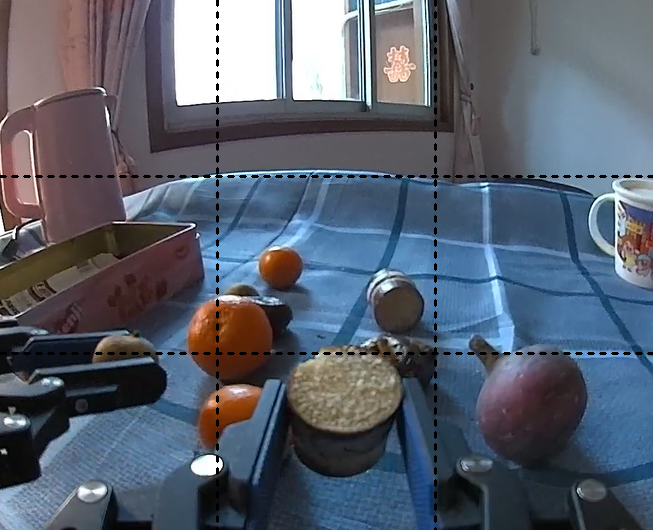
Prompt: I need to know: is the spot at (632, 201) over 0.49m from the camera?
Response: no

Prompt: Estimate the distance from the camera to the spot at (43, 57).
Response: roughly 0.838m

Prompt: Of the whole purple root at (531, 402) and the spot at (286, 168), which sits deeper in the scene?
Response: the spot at (286, 168)

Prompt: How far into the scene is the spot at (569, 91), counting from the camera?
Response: roughly 1.931m

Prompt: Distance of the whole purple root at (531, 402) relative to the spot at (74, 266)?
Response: roughly 0.422m

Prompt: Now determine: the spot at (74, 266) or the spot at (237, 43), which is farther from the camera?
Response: the spot at (237, 43)

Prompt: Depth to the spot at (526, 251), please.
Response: roughly 0.384m

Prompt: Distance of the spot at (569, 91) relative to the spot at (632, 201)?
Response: roughly 2.306m

